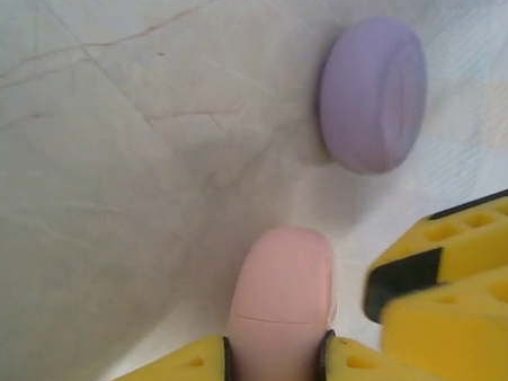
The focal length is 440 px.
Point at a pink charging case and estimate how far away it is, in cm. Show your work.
Position in the image: (282, 298)
Endpoints: (227, 322), (323, 336)
Apparent span = √((323 − 227)² + (336 − 322)²) = 97 px
Actual span ≈ 1.9 cm
Depth = focal length × actual span ÷ apparent span = 440 × 1.9 ÷ 97 = 8.6 cm
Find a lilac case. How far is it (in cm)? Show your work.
Position in the image: (373, 95)
Endpoints: (372, 17), (372, 173)
Apparent span = 173 − 17 = 156 px
Actual span ≈ 4.6 cm
Depth = focal length × actual span ÷ apparent span = 440 × 4.6 ÷ 156 = 13.0 cm
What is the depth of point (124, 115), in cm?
8.5
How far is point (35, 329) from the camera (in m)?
0.079
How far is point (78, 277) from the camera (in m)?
0.083
